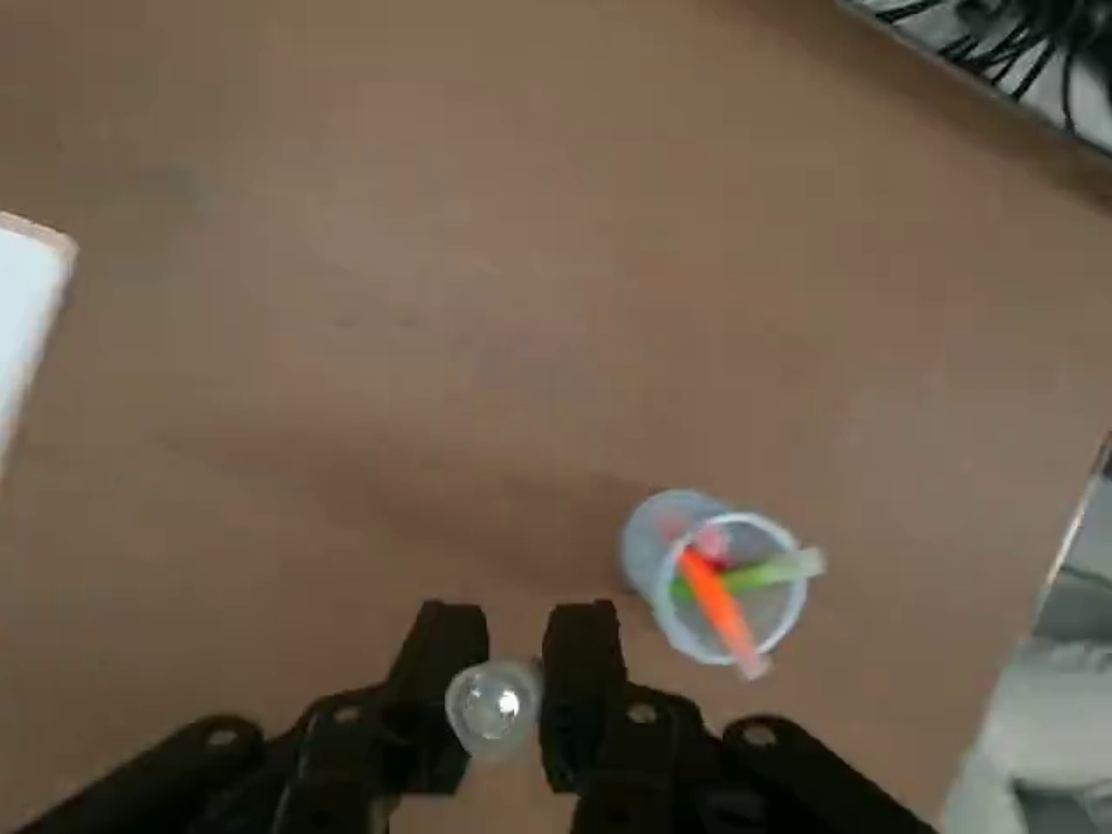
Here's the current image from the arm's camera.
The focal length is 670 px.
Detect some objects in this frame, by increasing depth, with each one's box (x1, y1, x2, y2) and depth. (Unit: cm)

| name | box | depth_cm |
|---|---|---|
| green marker | [671, 547, 825, 599] | 37.3 |
| white board | [0, 212, 76, 469] | 38.7 |
| orange marker | [679, 546, 770, 679] | 39.5 |
| clear plastic cup | [620, 490, 808, 665] | 41.9 |

